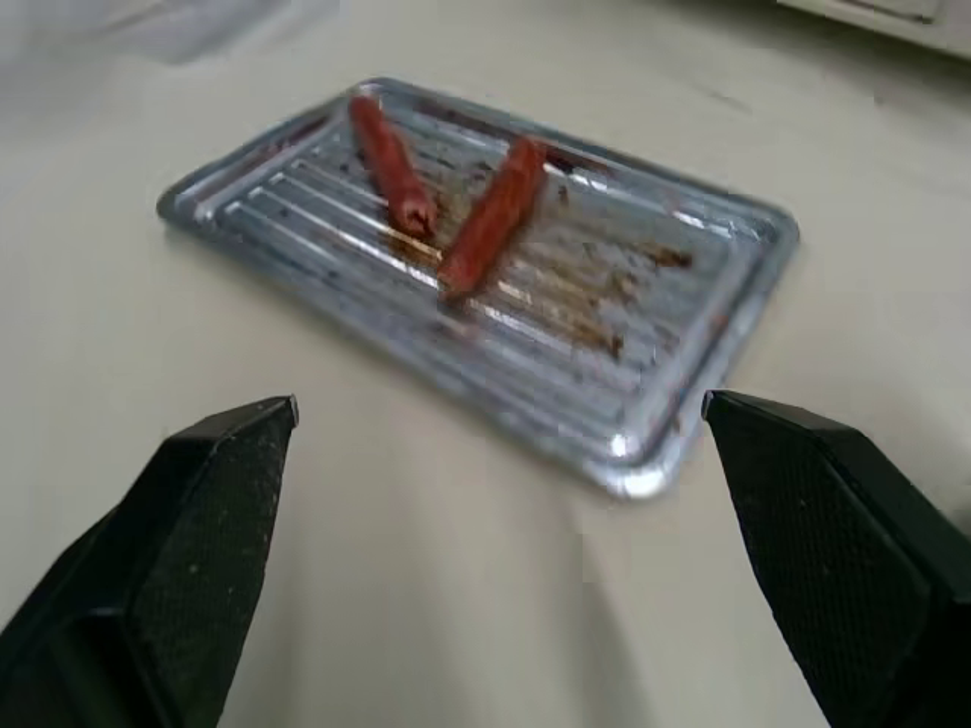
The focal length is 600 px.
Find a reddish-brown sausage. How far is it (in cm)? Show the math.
Pixel: (507, 200)
Edge pixels: (474, 208), (511, 231)
Apparent span = √((511 - 474)² + (231 - 208)²) = 44 px
Actual span ≈ 1.7 cm
Distance = focal length · actual span / apparent span = 600 · 1.7 / 44 = 23.2 cm
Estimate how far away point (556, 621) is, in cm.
15.1
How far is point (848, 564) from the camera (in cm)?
6.5
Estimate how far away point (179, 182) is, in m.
0.258
